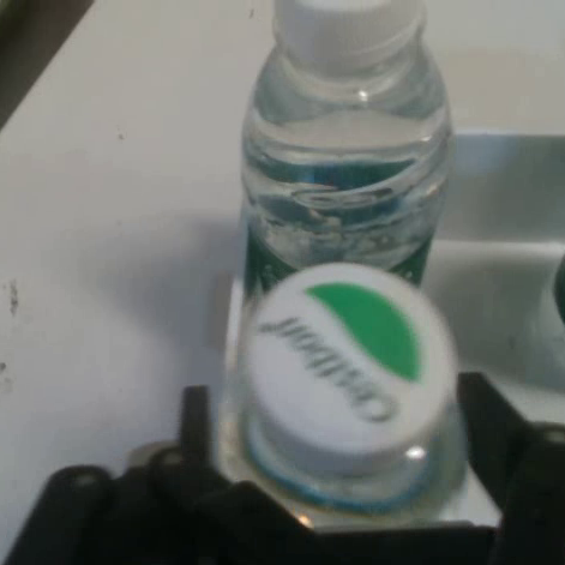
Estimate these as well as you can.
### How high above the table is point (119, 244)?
0.0 cm

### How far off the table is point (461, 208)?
2.4 cm

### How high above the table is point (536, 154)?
6.1 cm

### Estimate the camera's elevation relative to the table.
29.6 cm

